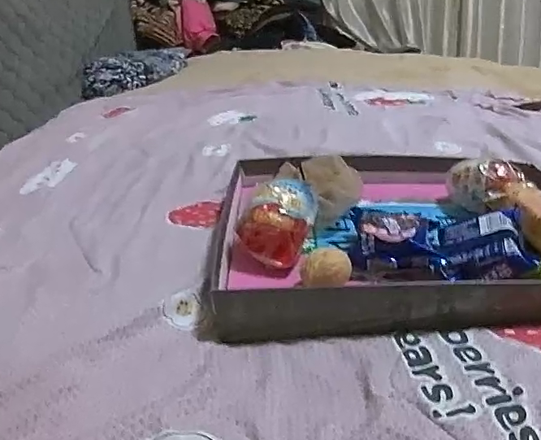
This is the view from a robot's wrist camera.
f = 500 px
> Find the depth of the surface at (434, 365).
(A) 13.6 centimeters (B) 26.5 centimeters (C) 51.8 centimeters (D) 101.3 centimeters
(B)
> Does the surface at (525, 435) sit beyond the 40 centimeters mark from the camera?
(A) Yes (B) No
(B)
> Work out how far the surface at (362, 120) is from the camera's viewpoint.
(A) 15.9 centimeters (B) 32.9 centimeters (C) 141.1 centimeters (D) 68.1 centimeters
(D)
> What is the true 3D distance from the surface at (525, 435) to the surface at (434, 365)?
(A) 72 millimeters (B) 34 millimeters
(A)
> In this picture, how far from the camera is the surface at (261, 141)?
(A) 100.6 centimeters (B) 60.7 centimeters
(B)
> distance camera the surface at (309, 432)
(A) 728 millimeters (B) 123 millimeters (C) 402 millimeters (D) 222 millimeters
(D)
